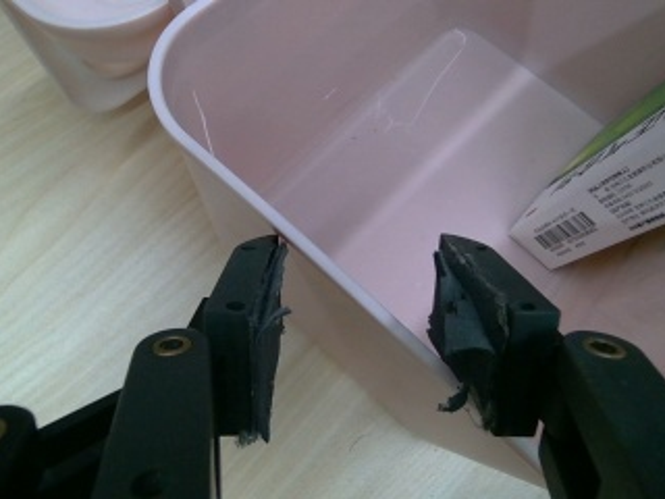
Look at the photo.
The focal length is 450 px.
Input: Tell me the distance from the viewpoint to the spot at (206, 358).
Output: 0.065 meters.
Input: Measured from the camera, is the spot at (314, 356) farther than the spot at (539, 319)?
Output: Yes.
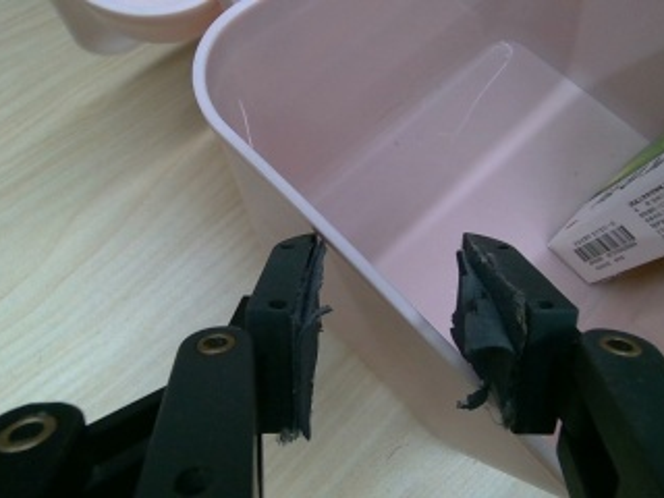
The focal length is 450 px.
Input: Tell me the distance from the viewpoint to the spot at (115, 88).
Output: 0.260 meters.
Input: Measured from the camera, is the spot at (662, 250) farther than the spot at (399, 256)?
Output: No.
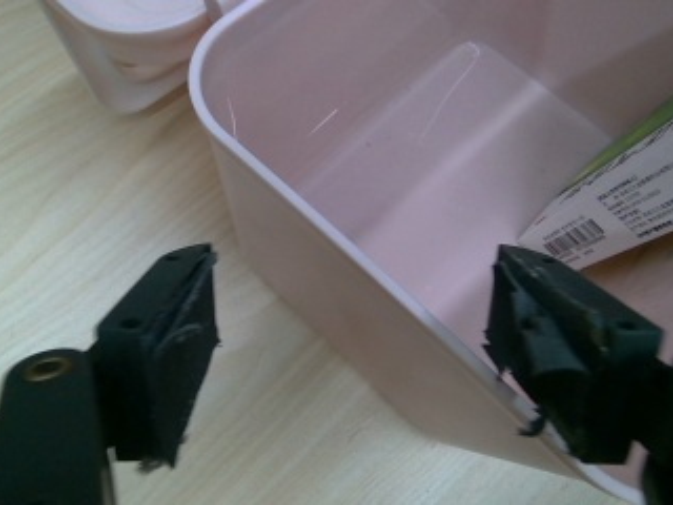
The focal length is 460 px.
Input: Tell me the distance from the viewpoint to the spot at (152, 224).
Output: 0.230 meters.
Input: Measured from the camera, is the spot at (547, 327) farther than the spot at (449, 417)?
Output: No.
